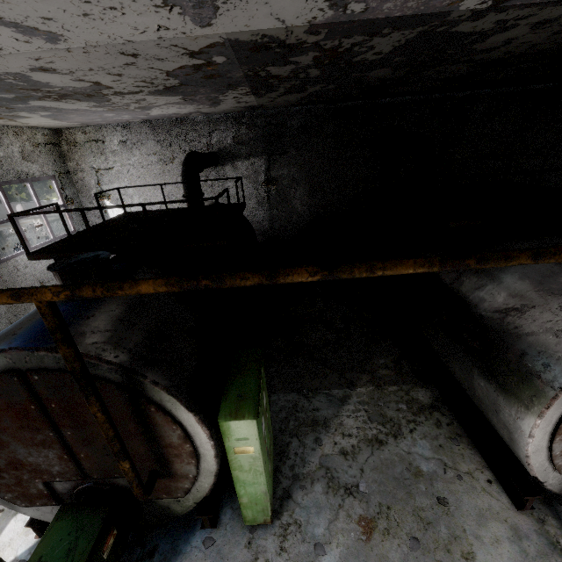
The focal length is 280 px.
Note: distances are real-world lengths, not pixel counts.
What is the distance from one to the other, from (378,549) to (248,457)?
96.8 inches

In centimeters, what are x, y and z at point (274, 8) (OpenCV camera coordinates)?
(-8, -325, 335)

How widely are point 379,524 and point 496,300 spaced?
3.96 metres

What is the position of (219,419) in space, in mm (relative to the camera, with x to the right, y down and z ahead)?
(-748, 1696, 3445)

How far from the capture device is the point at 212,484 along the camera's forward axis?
3.99m

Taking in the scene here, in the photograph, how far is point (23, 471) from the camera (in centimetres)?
374

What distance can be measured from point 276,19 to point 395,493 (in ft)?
24.1

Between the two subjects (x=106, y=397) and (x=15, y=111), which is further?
(x=15, y=111)

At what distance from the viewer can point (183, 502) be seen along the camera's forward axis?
4180mm

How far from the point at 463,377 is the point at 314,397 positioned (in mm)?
3129

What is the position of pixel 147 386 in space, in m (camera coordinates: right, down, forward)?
(-1.51, 1.20, 3.18)

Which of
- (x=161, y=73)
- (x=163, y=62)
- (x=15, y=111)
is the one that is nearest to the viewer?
(x=163, y=62)

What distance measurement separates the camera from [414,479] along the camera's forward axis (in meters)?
4.92

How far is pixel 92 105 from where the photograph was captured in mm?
8070

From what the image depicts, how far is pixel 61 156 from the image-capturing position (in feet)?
41.2

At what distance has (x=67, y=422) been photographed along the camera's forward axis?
3.36 meters

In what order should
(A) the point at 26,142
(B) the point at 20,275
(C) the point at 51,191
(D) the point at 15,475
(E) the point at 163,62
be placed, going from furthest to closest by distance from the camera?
(C) the point at 51,191 > (A) the point at 26,142 > (B) the point at 20,275 > (E) the point at 163,62 > (D) the point at 15,475

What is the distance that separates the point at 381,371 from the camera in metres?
7.27

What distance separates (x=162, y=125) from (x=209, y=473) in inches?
522

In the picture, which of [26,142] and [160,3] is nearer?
[160,3]

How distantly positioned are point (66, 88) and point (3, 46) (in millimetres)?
2659

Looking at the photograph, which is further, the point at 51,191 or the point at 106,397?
the point at 51,191

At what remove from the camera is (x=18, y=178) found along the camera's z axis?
10.4 metres
